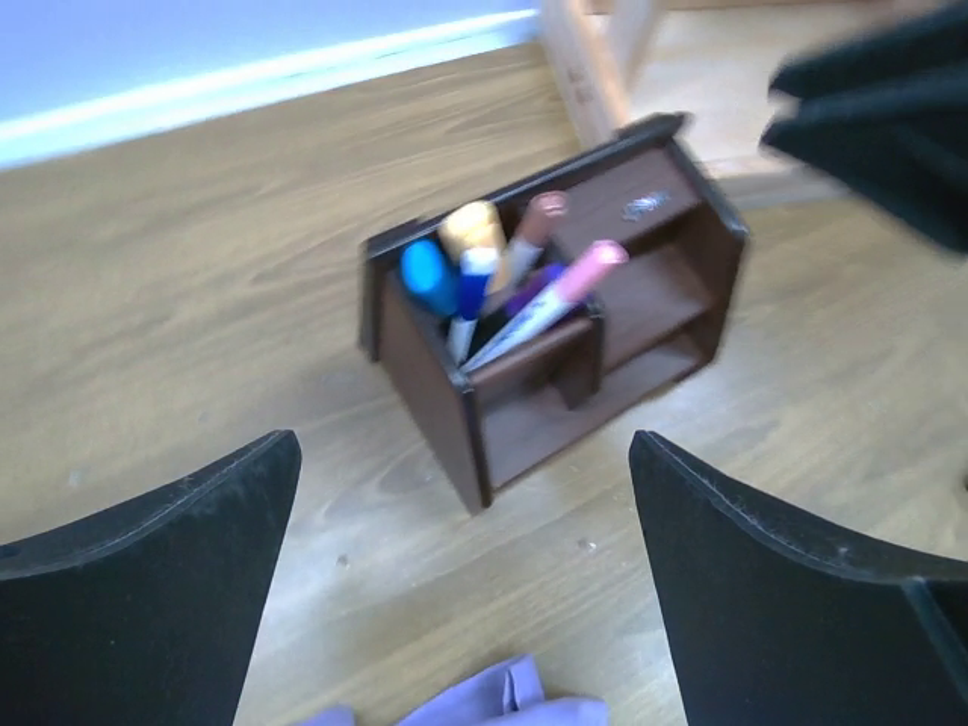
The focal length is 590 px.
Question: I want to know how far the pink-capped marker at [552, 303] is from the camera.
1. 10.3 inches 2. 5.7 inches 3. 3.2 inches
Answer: 1.

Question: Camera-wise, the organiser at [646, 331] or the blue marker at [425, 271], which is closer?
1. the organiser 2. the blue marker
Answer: 2.

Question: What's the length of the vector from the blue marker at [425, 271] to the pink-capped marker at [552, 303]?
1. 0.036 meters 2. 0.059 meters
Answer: 2.

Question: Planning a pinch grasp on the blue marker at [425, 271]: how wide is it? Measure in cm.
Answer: 2.1 centimeters.

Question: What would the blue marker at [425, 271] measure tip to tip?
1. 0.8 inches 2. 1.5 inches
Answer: 2.

